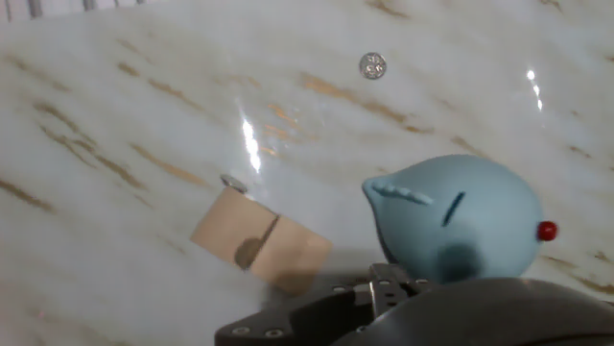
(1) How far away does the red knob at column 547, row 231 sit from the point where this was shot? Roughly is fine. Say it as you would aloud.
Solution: twenty-nine centimetres
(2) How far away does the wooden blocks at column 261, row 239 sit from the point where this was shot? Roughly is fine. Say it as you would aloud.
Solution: thirty-four centimetres
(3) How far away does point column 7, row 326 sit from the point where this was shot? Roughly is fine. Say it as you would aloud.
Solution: thirty-six centimetres
